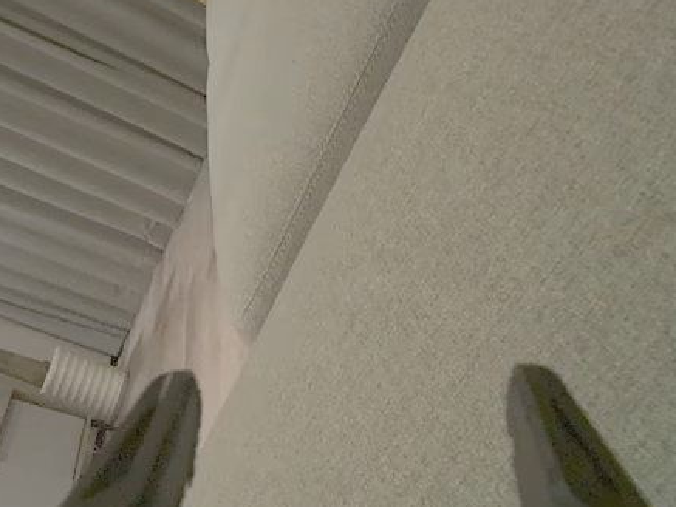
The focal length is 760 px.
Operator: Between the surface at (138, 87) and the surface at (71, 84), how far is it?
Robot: Approximately 31.8 centimetres.
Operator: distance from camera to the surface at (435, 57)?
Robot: Roughly 35.6 centimetres from the viewpoint.
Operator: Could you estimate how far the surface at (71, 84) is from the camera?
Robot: Looks like 384.3 centimetres.
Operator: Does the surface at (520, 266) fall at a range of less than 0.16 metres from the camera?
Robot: nope
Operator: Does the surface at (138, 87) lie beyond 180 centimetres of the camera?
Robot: yep
